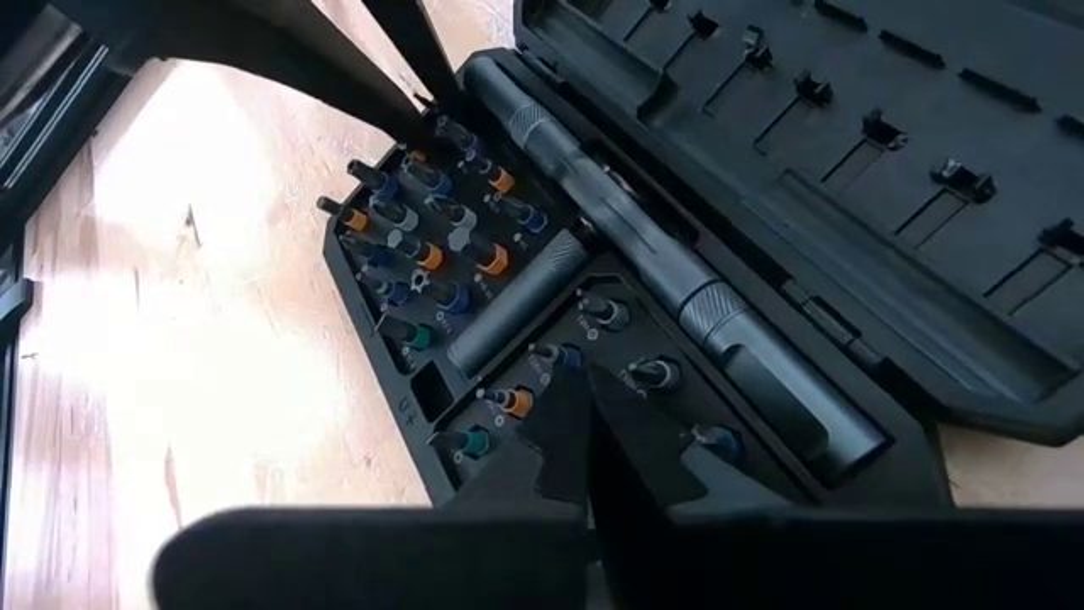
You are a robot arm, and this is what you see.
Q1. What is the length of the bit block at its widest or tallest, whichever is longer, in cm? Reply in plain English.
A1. A ruler laid along the bit block would read about 4.6 cm.

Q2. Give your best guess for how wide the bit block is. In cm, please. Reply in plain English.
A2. The span of the bit block from edge to edge is 1.1 cm.

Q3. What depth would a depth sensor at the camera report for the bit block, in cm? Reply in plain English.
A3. The distance from the camera to the bit block is 14.4 cm.

